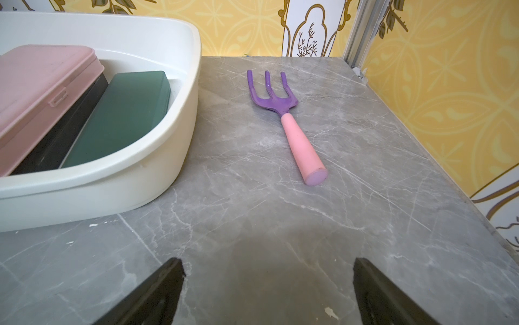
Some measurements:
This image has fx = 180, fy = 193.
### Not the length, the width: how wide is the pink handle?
About 2.3 cm, judging by the image.

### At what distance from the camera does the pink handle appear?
I'd estimate 19.1 cm.

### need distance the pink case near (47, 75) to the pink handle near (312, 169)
roughly 30.0 cm

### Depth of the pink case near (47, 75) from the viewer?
Its depth is about 19.7 cm.

